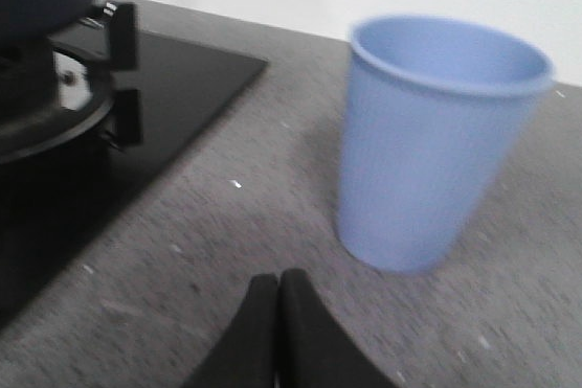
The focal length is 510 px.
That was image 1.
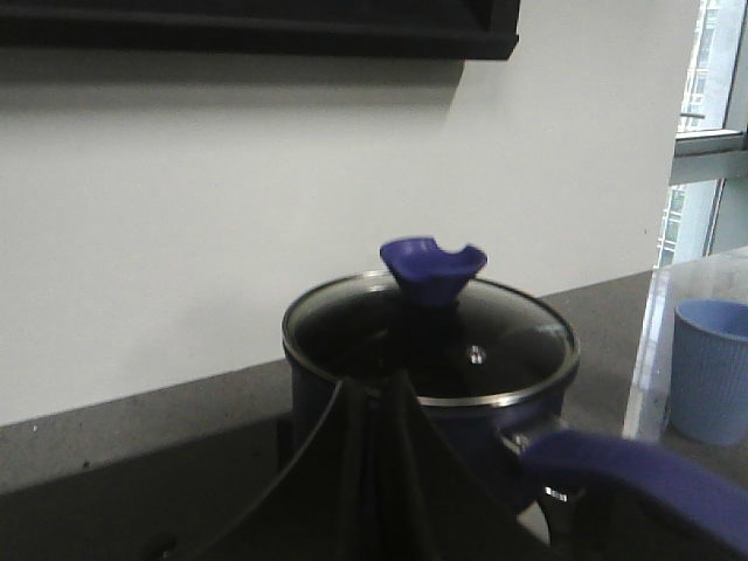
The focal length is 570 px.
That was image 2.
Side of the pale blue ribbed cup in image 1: right.
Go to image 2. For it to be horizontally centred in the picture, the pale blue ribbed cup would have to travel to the left.
